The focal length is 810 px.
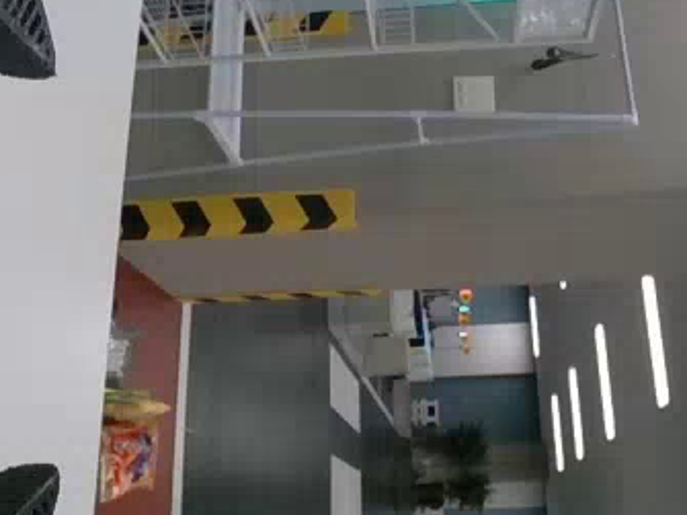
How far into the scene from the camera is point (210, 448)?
3537 mm

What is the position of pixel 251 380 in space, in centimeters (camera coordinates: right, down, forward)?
(-48.7, 65.5, 429.9)

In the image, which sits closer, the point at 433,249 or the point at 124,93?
the point at 124,93

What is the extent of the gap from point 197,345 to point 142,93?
126.1cm

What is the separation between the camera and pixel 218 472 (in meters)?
3.619

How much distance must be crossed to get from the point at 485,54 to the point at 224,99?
80.5 cm

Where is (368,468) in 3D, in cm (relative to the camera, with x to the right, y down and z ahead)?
(27.8, 238.1, 904.9)

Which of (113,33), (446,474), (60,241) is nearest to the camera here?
(60,241)

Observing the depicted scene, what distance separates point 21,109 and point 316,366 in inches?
228.52

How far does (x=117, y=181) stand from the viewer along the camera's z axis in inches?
26.19

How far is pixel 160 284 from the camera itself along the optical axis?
2944 millimetres

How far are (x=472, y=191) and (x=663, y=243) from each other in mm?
756

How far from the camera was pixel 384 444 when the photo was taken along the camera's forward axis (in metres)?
10.512

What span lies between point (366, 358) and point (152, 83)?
644.7 cm

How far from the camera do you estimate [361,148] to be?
89.72 inches

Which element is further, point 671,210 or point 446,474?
point 446,474

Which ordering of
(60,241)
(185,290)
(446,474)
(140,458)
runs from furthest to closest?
(446,474), (185,290), (140,458), (60,241)

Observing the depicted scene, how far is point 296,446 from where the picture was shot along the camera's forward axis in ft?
17.615

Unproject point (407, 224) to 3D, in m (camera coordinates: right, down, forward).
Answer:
(0.190, -0.098, 2.413)

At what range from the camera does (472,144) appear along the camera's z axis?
7.728 feet

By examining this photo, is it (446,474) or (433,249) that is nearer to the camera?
(433,249)

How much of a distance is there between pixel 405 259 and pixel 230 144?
2.507 ft

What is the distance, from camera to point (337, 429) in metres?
7.110
